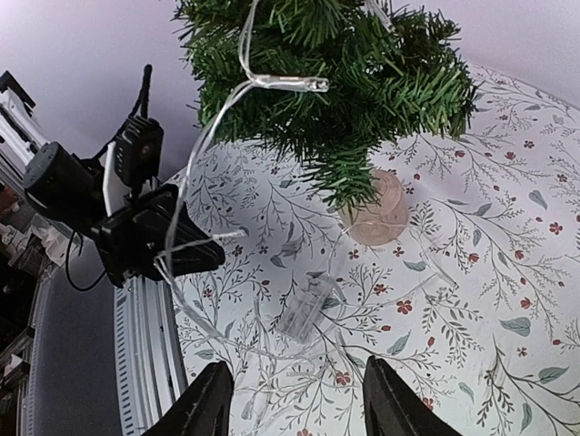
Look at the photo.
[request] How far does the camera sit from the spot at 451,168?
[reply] About 37.6 cm from the camera.
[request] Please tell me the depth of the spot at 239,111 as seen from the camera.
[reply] Estimated at 18.8 cm.
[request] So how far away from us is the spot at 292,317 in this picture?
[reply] Maybe 34.7 cm.
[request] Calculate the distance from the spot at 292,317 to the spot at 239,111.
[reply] The distance is about 24.5 cm.
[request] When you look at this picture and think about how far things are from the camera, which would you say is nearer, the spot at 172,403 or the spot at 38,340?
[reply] Closer: the spot at 172,403
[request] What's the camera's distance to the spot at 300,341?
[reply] It's about 32.5 cm away.
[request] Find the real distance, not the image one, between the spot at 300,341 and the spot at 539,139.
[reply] Approximately 42.3 cm.
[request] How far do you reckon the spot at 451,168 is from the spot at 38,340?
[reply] Straight line: 95.9 cm.
